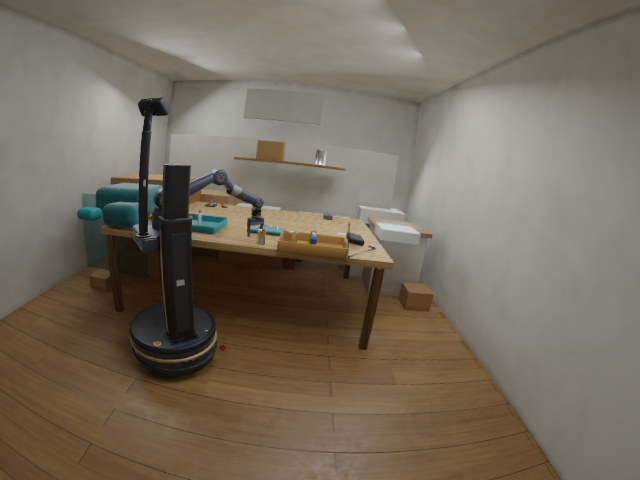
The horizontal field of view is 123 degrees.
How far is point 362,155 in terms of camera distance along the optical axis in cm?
383.2

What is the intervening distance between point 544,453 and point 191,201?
3903mm

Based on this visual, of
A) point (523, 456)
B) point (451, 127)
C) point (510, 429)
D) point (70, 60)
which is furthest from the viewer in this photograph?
point (451, 127)

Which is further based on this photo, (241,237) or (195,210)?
(195,210)

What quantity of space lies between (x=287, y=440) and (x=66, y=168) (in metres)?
3.072

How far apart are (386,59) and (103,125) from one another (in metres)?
3.216

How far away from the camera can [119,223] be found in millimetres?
1880

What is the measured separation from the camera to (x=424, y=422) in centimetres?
143.8

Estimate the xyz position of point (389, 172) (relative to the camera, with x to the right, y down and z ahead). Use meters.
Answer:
(0.940, -0.913, 3.893)

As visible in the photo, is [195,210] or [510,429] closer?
[510,429]

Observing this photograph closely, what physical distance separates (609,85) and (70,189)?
4363 mm

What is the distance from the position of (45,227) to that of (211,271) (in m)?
1.906

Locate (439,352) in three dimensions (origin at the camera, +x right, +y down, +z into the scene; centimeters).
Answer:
(96.9, 91.2, 217.0)

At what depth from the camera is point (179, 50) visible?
2638 millimetres

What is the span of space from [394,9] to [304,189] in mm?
2627

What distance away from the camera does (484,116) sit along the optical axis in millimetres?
2328

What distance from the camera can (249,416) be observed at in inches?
54.50

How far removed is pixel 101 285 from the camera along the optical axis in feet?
7.478

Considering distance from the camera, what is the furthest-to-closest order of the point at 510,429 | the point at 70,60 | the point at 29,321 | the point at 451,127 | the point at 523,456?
the point at 451,127 → the point at 70,60 → the point at 29,321 → the point at 510,429 → the point at 523,456

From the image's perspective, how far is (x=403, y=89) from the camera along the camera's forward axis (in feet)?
11.864

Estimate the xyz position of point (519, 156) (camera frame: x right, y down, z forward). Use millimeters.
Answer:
(1496, -626, 1831)

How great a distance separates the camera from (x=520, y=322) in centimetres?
166.2

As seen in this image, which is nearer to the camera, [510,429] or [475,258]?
[510,429]
